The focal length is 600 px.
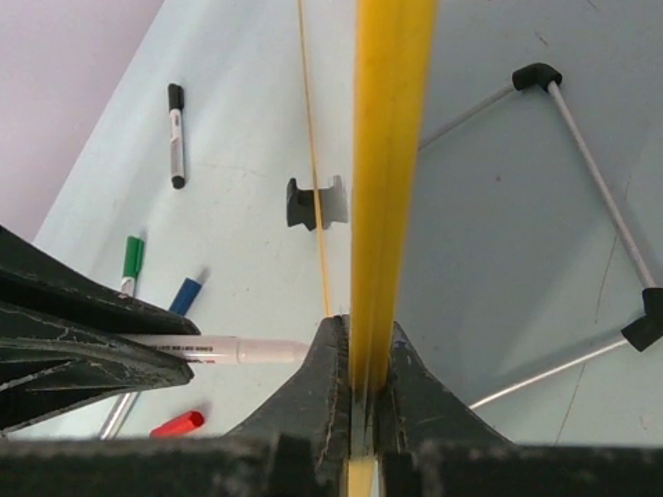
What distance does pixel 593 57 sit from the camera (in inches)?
11.20

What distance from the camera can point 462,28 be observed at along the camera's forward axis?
1.170 feet

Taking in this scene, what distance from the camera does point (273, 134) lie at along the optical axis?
454 millimetres

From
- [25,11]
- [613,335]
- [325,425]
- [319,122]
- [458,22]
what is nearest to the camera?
[325,425]

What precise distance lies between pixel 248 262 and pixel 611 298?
24.6 centimetres

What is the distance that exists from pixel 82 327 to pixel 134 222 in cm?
36.8

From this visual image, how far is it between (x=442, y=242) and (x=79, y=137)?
2.108 ft

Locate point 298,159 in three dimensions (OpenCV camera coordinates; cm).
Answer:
(-2.2, -6.1, 41.8)

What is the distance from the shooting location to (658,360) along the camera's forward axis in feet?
0.69

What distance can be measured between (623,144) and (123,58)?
709mm

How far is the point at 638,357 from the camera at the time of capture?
217 millimetres

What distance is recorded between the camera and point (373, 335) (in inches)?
3.77

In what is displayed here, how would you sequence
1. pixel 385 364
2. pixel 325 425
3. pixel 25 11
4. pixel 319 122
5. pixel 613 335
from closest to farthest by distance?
pixel 325 425
pixel 385 364
pixel 613 335
pixel 319 122
pixel 25 11

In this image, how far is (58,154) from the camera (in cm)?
79.1

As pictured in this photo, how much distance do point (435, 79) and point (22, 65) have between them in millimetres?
588

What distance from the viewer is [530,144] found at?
0.29 metres

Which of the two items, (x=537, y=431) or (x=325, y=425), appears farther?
(x=537, y=431)

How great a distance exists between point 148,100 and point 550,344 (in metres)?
0.54

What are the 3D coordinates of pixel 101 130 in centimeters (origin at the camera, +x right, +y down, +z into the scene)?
(-26.6, -13.7, 71.4)

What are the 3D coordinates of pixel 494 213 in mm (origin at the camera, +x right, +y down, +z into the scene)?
(80, -17, 287)

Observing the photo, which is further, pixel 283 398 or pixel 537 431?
pixel 537 431

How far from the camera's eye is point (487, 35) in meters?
0.34
